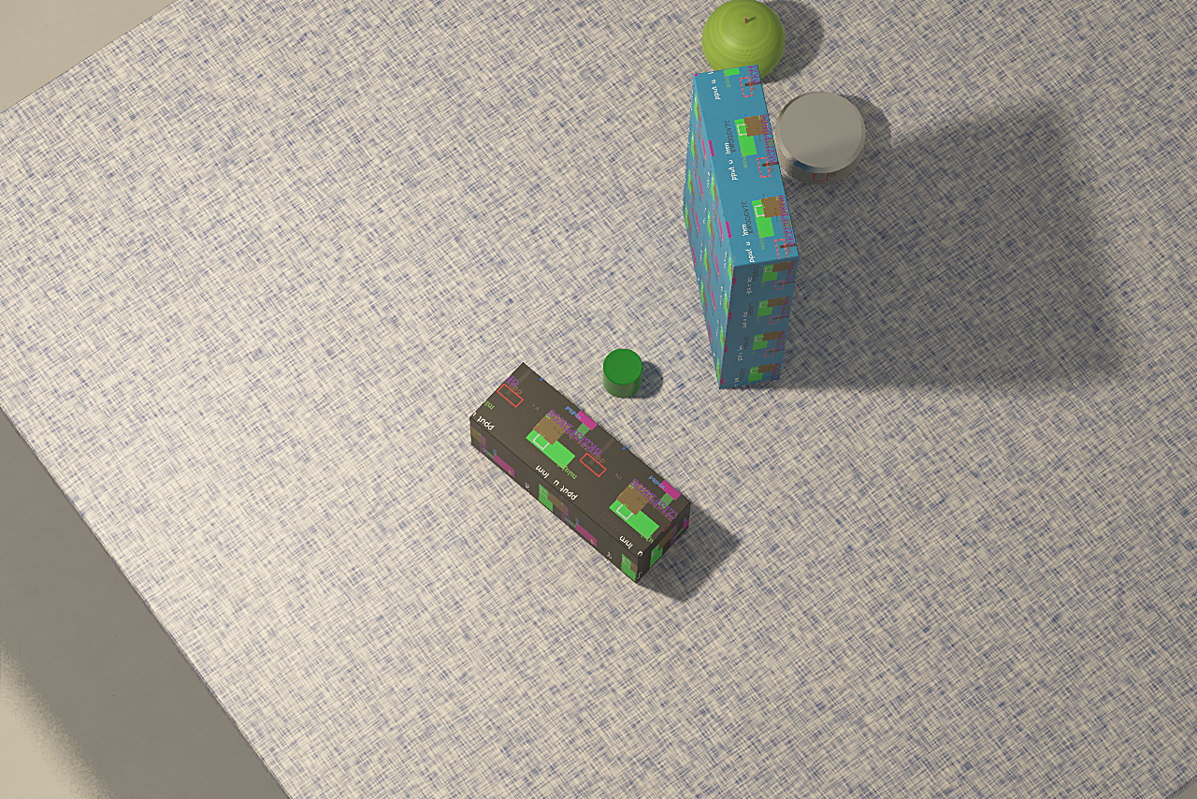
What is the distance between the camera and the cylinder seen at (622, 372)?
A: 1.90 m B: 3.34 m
B

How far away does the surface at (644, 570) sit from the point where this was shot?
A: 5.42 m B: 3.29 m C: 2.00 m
B

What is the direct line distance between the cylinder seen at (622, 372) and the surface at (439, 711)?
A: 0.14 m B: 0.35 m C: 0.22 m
B

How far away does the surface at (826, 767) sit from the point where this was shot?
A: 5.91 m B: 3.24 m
B

